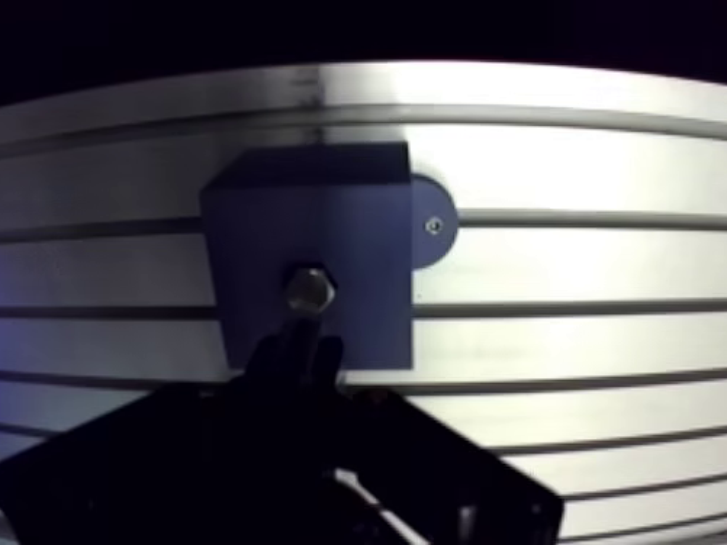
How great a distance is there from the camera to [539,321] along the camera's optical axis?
0.280 m

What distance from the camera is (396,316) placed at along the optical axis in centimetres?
20.3

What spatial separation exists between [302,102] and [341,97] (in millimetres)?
18

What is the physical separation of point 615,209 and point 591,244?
0.022 metres

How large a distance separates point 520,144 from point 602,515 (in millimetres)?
275

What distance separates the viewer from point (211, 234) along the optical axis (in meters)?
0.194

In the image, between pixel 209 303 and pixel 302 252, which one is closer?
pixel 302 252

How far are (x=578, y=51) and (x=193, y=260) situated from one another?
8.42 inches

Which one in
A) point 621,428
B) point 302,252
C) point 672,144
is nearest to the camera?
point 302,252

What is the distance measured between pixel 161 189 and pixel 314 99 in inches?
3.46

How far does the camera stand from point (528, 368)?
0.293 m

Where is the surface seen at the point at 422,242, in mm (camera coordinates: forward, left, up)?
(253, -27, 14)

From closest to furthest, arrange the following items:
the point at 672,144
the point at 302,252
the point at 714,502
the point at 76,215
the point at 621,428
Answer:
the point at 302,252
the point at 672,144
the point at 76,215
the point at 621,428
the point at 714,502

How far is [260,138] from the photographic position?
0.248 meters

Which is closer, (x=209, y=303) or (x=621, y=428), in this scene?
(x=209, y=303)

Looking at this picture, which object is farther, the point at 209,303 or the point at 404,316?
the point at 209,303

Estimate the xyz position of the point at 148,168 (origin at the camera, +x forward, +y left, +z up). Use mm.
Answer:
(257, 106, 51)

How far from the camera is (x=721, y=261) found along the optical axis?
0.846 feet

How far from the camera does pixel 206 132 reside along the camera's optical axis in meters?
0.250

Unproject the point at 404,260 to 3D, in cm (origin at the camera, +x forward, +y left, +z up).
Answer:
(19.5, -1.4, 0.4)

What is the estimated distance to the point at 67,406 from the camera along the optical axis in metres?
0.327

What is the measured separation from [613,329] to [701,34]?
166 mm

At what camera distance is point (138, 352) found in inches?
11.98
